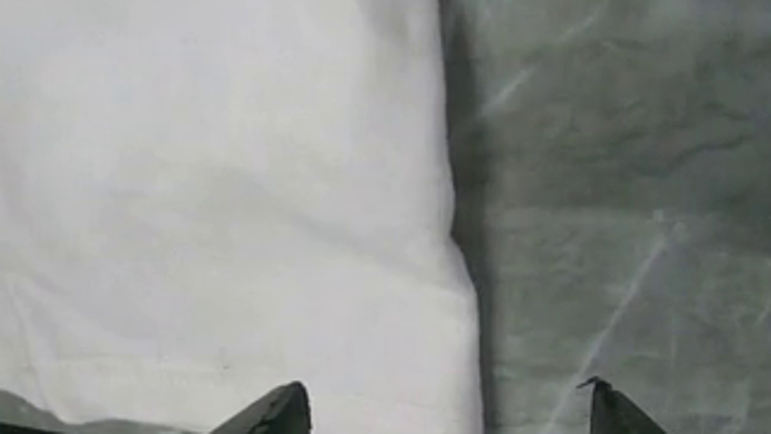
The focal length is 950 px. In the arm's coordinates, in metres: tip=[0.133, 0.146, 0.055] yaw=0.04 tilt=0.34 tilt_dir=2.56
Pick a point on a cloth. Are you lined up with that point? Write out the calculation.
Cloth: pixel (66, 80)
Where the gripper would land: (519, 241)
Error right in the picture ≈ -0.092 m
Error up in the picture ≈ 0.024 m
Picture right, in the arm's axes = (cos(yaw), sin(yaw)) = (cos(0.04), sin(0.04)) = (0.999, 0.040)
Picture up, in the arm's axes = (-sin(yaw), cos(yaw)) = (-0.040, 0.999)
Move = error right * picture right + error up * picture up = -0.092 * (0.999, 0.040) + 0.024 * (-0.040, 0.999) = (-0.093, 0.020) m
Goal = tip + move = (0.133, 0.146) + (-0.093, 0.020) = (0.040, 0.166) m
Length of the move = sqrt((-0.093)^2 + 0.020^2) = 0.095 m
Lined up (within 0.02 m)? 0.095 >= 0.02, so no
